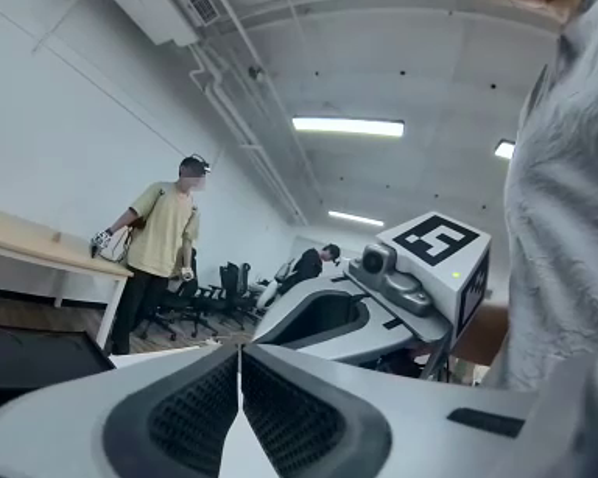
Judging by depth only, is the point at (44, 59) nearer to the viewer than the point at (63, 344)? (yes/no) no
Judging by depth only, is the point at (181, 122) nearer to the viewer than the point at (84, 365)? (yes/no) no
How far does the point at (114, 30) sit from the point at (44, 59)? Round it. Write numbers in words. seventy-eight centimetres
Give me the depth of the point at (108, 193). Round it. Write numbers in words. one hundred seventy-nine centimetres
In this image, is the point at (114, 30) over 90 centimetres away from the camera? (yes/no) yes
